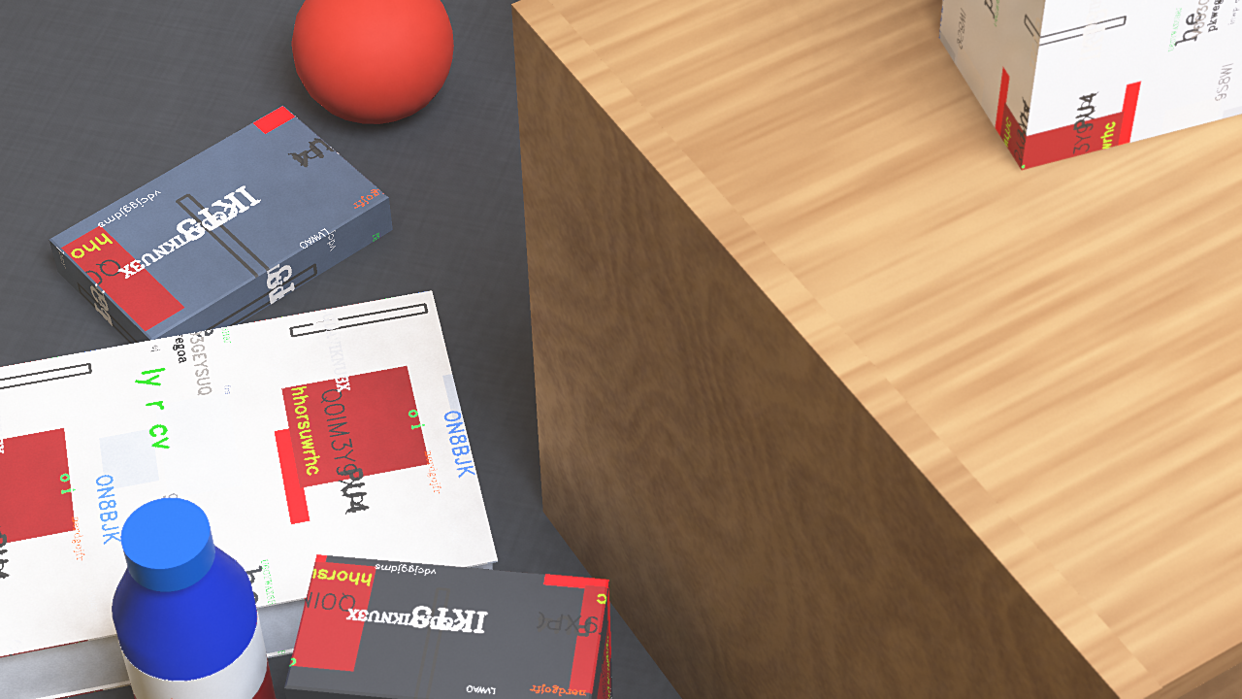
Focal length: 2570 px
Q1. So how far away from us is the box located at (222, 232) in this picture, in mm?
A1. 1104

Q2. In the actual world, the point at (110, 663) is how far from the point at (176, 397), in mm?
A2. 116

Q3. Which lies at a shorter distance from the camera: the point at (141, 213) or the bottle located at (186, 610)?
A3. bottle located at (186, 610)

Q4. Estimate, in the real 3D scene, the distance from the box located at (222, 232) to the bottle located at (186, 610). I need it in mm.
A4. 273

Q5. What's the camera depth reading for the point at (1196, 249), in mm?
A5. 753

